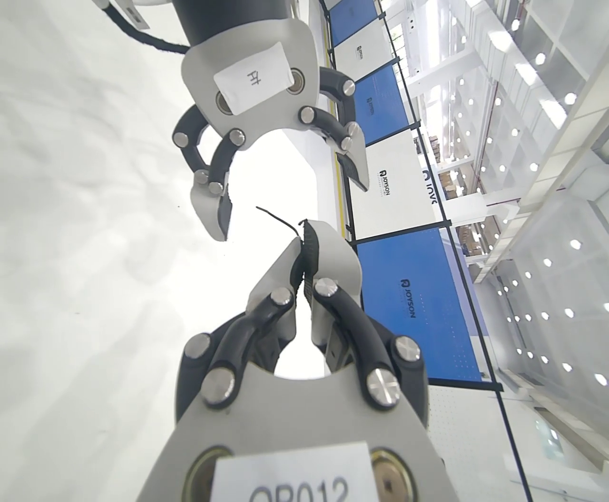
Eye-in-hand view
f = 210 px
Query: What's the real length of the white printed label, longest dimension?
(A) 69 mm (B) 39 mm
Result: B
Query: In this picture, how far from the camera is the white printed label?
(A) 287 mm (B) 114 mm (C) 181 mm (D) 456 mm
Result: B
